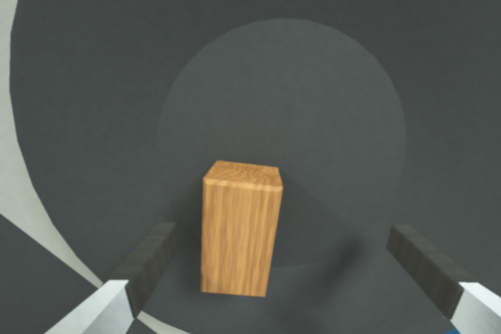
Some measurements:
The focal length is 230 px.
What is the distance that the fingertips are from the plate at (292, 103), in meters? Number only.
0.060
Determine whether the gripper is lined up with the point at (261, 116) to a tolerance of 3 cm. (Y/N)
N
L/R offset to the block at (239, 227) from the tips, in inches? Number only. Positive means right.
-0.7
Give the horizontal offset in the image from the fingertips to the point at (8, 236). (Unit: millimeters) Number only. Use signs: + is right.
-151
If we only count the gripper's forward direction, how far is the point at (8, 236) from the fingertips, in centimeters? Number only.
1.5
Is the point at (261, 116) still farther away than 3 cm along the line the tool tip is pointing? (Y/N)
N
